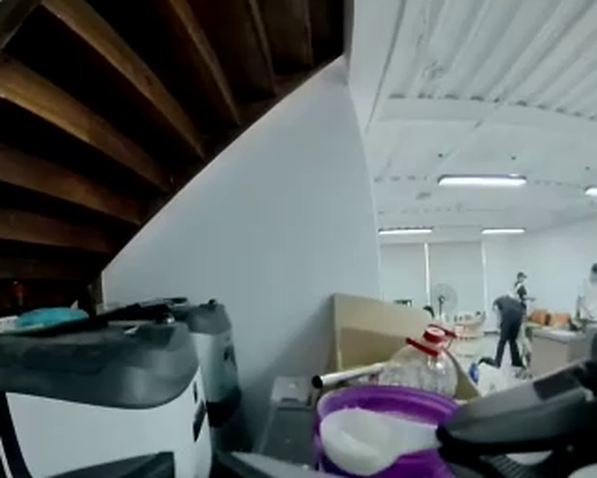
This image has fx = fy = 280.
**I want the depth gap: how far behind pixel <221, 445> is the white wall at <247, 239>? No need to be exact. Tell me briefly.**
About 71 cm.

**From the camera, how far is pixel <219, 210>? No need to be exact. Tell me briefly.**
Roughly 159 cm from the viewpoint.

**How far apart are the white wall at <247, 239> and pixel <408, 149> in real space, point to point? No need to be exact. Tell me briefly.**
Close to 251 cm.

